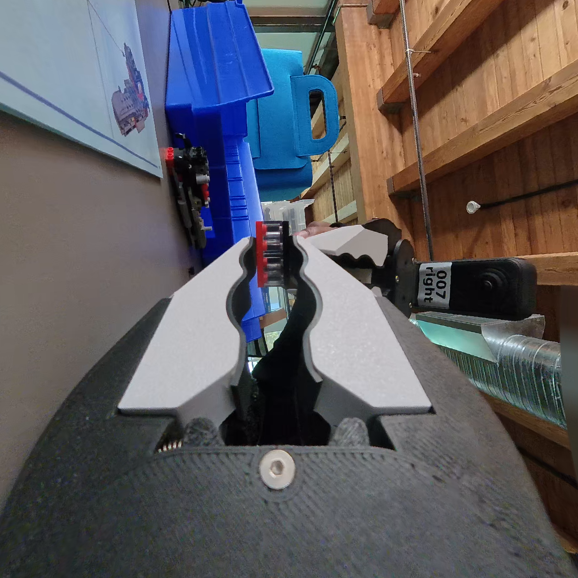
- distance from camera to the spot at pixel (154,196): 18.8cm
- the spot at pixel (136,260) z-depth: 13.8cm
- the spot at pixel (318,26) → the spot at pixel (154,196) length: 590.4cm
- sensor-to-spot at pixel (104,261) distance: 10.2cm
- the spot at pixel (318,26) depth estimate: 441.2cm
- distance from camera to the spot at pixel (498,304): 21.8cm
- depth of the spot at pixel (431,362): 7.7cm
